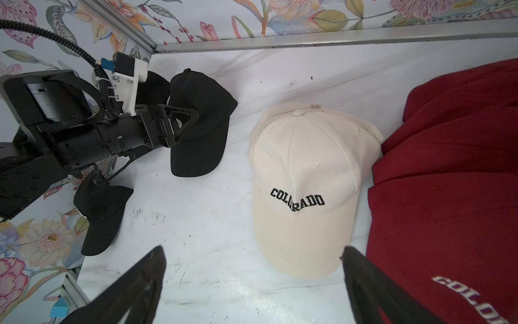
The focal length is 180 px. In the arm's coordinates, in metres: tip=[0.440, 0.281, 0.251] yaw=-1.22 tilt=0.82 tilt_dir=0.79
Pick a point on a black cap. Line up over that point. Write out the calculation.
Black cap: pixel (197, 153)
Where the gripper would land: (308, 227)
Gap right in the image ≈ -0.233 m
Gap up in the image ≈ 0.131 m
Image right, in the arm's axes = (cos(yaw), sin(yaw)) = (cos(-1.22), sin(-1.22)) = (0.344, -0.939)
Image up, in the arm's axes = (-sin(yaw), cos(yaw)) = (0.939, 0.344)
Move = gap right × image right + gap up × image up = -0.233 × (0.344, -0.939) + 0.131 × (0.939, 0.344) = (0.043, 0.264) m
New position = tip + move = (0.440, 0.281) + (0.043, 0.264) = (0.483, 0.545) m
Distance to move = √(0.043² + 0.264²) = 0.267 m
Lined up already (within 0.02 m)? 0.267 ≥ 0.02, so no
